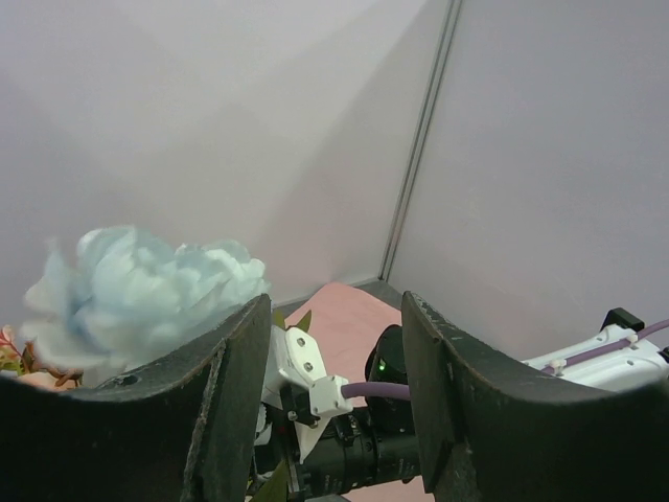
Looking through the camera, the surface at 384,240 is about 50 in away.
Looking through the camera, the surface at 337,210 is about 43 in away.
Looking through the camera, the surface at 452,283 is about 45 in away.
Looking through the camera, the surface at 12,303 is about 28 in away.
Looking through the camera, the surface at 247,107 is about 32 in away.
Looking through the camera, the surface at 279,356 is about 9 in away.
